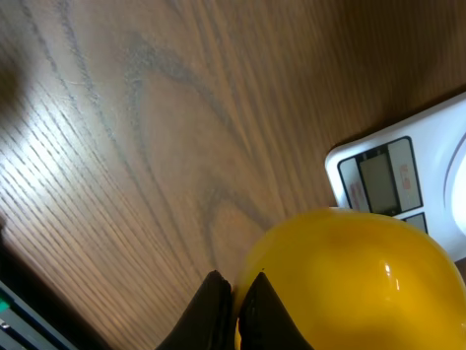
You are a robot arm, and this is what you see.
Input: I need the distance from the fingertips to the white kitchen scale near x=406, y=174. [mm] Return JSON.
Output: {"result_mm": 198}
